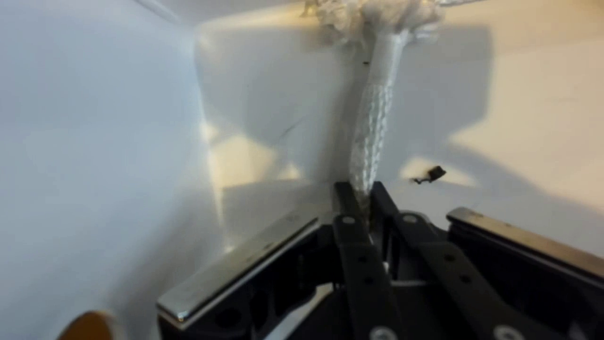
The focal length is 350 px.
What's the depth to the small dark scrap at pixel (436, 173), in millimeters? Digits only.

172

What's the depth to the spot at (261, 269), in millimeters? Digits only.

100

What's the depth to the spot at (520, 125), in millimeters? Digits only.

171

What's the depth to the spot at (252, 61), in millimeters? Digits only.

165

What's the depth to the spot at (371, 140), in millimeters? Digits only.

158

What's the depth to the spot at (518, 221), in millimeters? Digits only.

181

